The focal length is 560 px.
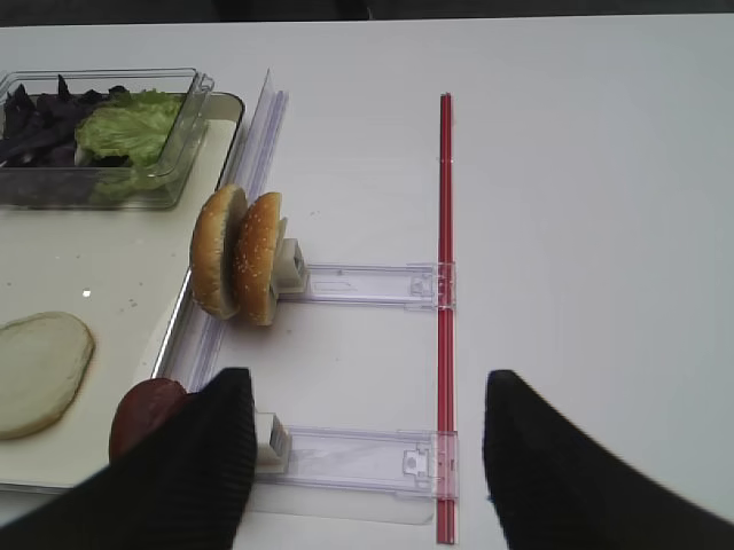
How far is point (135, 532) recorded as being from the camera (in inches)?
2.52

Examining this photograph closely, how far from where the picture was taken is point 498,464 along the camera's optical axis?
0.262 feet

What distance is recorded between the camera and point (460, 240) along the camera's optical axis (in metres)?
0.436

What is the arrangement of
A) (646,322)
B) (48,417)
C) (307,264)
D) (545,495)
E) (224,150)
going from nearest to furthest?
(545,495), (48,417), (646,322), (307,264), (224,150)

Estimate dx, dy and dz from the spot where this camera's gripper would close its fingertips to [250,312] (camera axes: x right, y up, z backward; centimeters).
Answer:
(-7.6, -1.0, -23.4)

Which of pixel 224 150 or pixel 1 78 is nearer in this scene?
pixel 224 150

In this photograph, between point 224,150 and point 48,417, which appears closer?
point 48,417

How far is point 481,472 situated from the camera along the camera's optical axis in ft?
0.285

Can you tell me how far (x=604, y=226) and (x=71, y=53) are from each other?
1.947ft

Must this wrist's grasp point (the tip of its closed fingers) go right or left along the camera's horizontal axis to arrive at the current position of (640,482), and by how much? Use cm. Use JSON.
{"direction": "right", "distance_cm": 3.6}

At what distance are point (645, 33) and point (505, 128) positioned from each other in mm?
214

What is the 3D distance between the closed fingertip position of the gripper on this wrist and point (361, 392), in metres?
0.249

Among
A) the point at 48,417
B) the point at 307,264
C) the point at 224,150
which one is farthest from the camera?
the point at 224,150

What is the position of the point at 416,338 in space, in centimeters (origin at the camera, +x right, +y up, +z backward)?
(3.2, -5.6, -38.5)

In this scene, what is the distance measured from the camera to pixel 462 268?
1.374 feet

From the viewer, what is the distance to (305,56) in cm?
60.5

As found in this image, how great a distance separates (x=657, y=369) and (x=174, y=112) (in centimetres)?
43.9

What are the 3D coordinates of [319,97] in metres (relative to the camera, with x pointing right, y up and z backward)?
(-0.050, 0.159, -0.558)

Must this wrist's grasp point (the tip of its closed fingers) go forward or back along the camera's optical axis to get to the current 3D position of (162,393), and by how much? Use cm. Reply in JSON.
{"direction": "forward", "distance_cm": 19.6}

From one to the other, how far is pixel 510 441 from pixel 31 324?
40.3 cm

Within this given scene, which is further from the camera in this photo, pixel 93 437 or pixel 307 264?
pixel 307 264

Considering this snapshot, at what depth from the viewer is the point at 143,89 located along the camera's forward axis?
53.9 cm

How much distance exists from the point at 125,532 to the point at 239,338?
1.110ft

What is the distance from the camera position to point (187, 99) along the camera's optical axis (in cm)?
49.3

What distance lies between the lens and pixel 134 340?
0.398 metres

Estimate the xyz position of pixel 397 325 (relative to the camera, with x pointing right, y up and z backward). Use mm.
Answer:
(19, -48, -392)

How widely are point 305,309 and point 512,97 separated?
29.6cm
